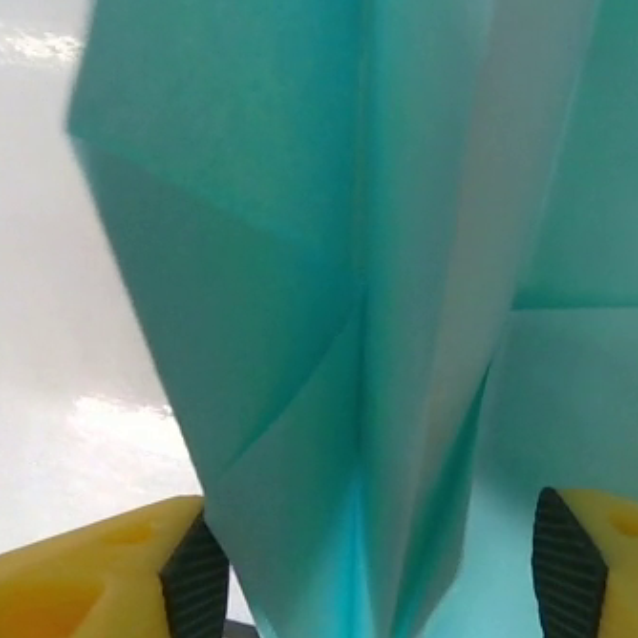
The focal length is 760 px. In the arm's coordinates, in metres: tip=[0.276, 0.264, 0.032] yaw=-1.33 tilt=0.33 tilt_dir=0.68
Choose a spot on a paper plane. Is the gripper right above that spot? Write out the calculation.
Paper plane: at (327, 169)
Spot straight below the gripper: (385, 513)
Error right in the image ≈ -0.007 m
Error up in the image ≈ 0.044 m
Image right, in the arm's axes = (cos(yaw), sin(yaw)) = (cos(-1.33), sin(-1.33)) = (0.238, -0.971)
Image up, in the arm's axes = (-sin(yaw), cos(yaw)) = (0.971, 0.238)
Move = error right × image right + error up × image up = -0.007 × (0.238, -0.971) + 0.044 × (0.971, 0.238) = (0.041, 0.017) m
Target = tip + move = (0.276, 0.264) + (0.041, 0.017) = (0.317, 0.281) m
Distance to move = √(0.041² + 0.017²) = 0.044 m
Lined up (within 0.02 m)? 0.044 ≥ 0.02, so no
